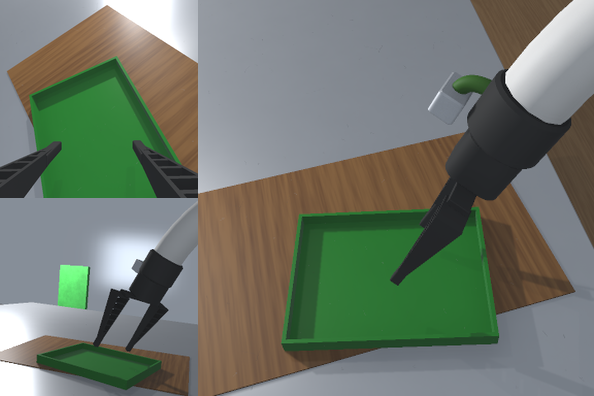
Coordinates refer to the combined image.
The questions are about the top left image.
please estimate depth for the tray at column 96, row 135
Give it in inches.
8.0 inches or so.
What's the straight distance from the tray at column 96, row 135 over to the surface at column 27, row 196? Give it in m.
My estimate is 0.123 metres.
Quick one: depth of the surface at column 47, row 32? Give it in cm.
It's about 34.4 centimetres away.
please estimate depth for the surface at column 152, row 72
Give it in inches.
It's 8.9 inches away.
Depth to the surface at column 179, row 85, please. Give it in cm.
The camera is 20.5 centimetres from the surface at column 179, row 85.
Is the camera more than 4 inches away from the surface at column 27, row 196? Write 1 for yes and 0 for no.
1
